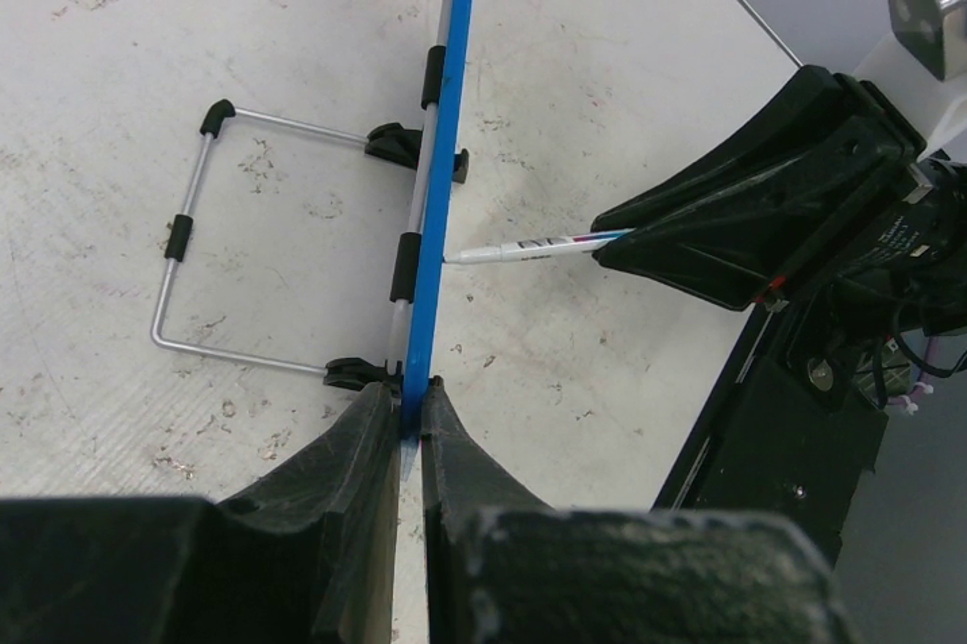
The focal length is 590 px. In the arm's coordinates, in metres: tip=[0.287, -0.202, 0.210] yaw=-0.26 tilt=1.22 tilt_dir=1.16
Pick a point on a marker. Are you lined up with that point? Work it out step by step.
Marker: pixel (539, 249)
Spot straight below the gripper: (288, 459)
Gap right in the picture ≈ 0.102 m
Gap up in the picture ≈ 0.100 m
Picture right, in the arm's axes = (cos(yaw), sin(yaw)) = (cos(-0.26), sin(-0.26)) = (0.966, -0.257)
Picture up, in the arm's axes = (-sin(yaw), cos(yaw)) = (0.257, 0.966)
Move = gap right × picture right + gap up × picture up = 0.102 × (0.966, -0.257) + 0.100 × (0.257, 0.966) = (0.124, 0.070) m
Target = tip + move = (0.287, -0.202) + (0.124, 0.070) = (0.411, -0.132) m
Distance to move = √(0.124² + 0.070²) = 0.142 m
Lined up (within 0.02 m)? 0.142 ≥ 0.02, so no
